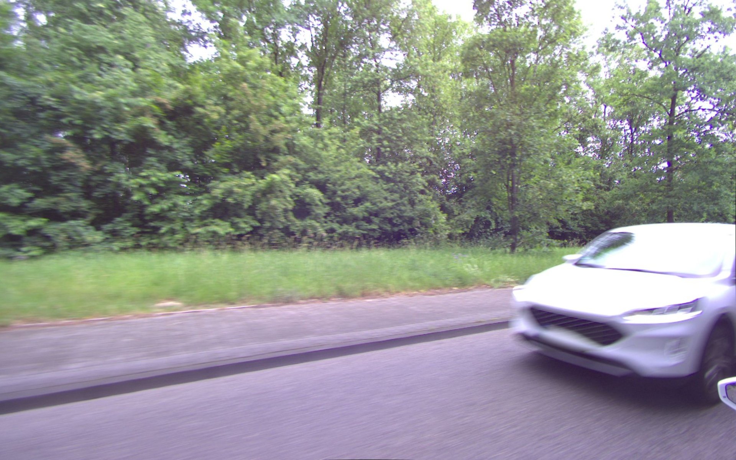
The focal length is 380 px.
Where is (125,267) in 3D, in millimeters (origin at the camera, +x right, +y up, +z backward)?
(-6058, -823, -9314)

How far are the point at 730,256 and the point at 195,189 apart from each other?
14.6 m

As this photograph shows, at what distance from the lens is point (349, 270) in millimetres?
9080

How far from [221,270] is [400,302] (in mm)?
4163

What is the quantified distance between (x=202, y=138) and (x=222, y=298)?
331 inches

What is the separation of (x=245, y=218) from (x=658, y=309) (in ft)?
39.3

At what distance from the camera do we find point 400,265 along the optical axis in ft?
33.5

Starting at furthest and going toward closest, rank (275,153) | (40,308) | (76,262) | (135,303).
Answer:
(275,153), (76,262), (135,303), (40,308)

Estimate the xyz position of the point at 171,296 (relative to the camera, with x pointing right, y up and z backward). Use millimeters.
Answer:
(-4023, -1238, -7616)

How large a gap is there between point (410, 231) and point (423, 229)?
967 mm

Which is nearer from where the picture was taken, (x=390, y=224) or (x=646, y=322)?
(x=646, y=322)

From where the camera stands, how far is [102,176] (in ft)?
40.7

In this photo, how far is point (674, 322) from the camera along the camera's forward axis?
3.81 m

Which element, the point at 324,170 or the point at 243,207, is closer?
the point at 243,207

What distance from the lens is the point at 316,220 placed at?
1534 cm

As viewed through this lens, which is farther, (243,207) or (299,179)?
(299,179)

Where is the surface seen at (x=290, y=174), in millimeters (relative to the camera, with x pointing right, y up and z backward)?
(-3239, 2258, -15182)

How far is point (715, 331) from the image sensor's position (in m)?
3.72

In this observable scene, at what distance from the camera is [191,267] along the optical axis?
29.2 feet

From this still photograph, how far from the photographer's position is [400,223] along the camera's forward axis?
19477mm

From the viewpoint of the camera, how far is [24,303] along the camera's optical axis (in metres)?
5.86

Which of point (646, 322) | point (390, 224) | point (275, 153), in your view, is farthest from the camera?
point (390, 224)

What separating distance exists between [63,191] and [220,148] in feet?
15.3
